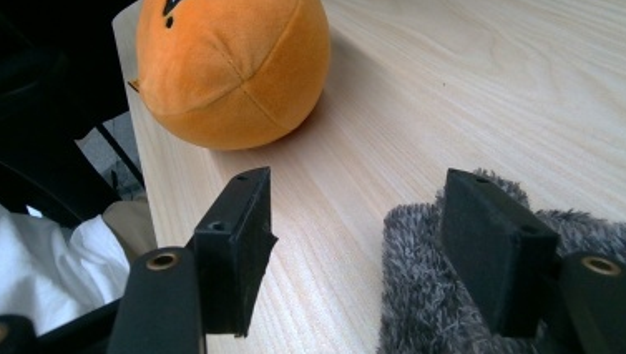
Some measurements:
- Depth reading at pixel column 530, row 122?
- 182 mm
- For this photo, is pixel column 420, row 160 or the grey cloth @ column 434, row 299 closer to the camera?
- The grey cloth @ column 434, row 299
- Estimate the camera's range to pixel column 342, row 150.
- 219 mm
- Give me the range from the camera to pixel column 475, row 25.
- 238 mm
